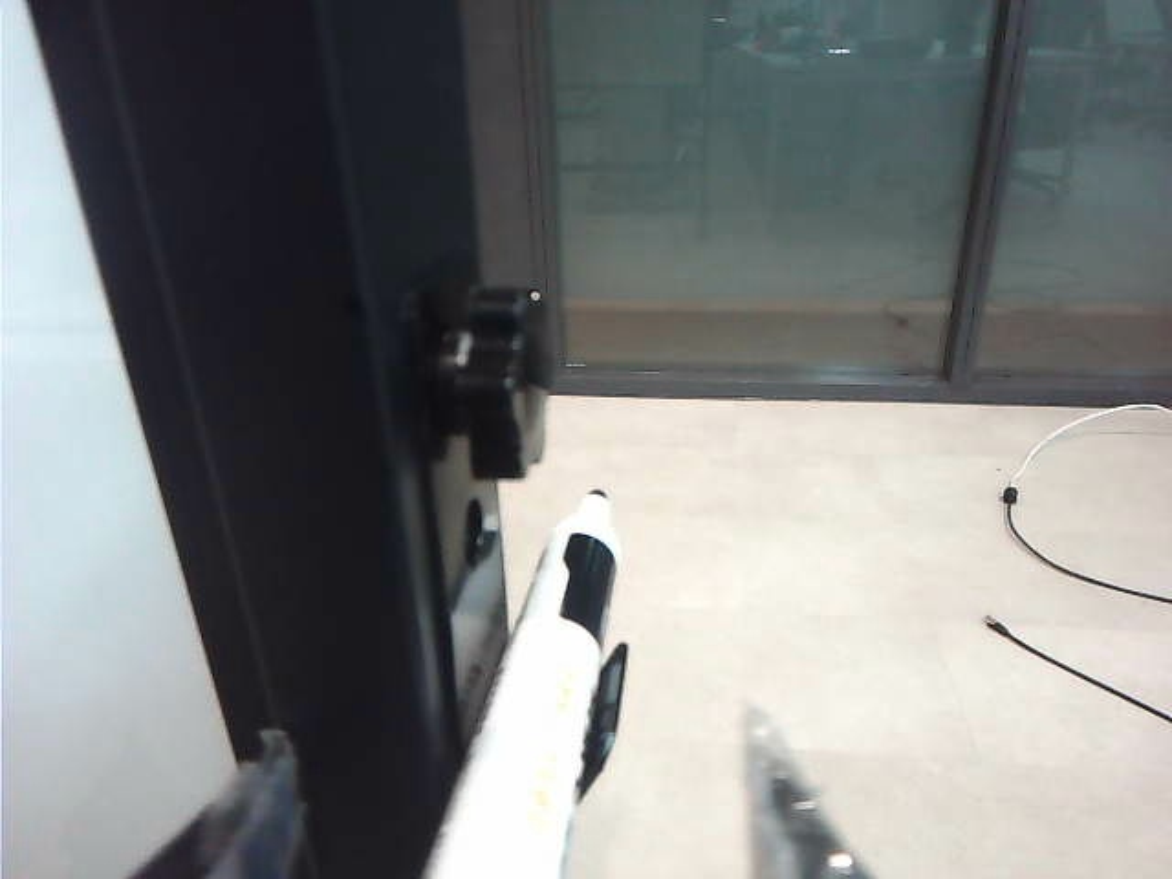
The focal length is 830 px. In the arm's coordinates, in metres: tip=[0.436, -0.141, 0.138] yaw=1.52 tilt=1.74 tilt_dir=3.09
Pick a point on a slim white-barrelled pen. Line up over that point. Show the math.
Slim white-barrelled pen: at (539, 705)
Where the gripper would land: (520, 785)
Gap right in the image ≈ 0.000 m
Gap up in the image ≈ 0.014 m
Image right, in the arm's axes = (cos(yaw), sin(yaw)) = (cos(1.52), sin(1.52)) = (0.051, 0.999)
Image up, in the arm's axes = (-sin(yaw), cos(yaw)) = (-0.999, 0.051)
Move = gap right × image right + gap up × image up = 0.000 × (0.051, 0.999) + 0.014 × (-0.999, 0.051) = (-0.014, 0.001) m
Goal = tip + move = (0.436, -0.141) + (-0.014, 0.001) = (0.422, -0.140) m
Distance to move = √((-0.014)² + 0.001²) = 0.014 m
Lined up already (within 0.02 m)? 0.014 < 0.02, so yes
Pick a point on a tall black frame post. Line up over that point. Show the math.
Tall black frame post: at (273, 401)
Where the gripper would land: (520, 785)
Gap right in the image ≈ -0.022 m
Gap up in the image ≈ 0.001 m
Image right, in the arm's axes = (cos(yaw), sin(yaw)) = (cos(1.52), sin(1.52)) = (0.051, 0.999)
Image up, in the arm's axes = (-sin(yaw), cos(yaw)) = (-0.999, 0.051)
Move = gap right × image right + gap up × image up = -0.022 × (0.051, 0.999) + 0.001 × (-0.999, 0.051) = (-0.002, -0.022) m
Goal = tip + move = (0.436, -0.141) + (-0.002, -0.022) = (0.434, -0.163) m
Distance to move = √((-0.002)² + (-0.022)²) = 0.022 m
Lined up already (within 0.02 m)? 0.022 ≥ 0.02, so no
